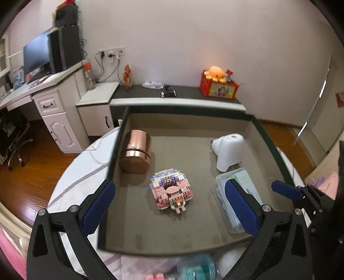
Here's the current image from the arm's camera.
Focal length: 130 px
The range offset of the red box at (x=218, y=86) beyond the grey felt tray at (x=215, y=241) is 91.3 cm.
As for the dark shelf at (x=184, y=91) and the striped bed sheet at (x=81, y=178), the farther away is the dark shelf.
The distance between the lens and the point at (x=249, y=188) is 15.9 cm.
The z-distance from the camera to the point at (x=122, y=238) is 13.0 cm.
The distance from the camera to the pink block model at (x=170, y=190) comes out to 16.2 cm.
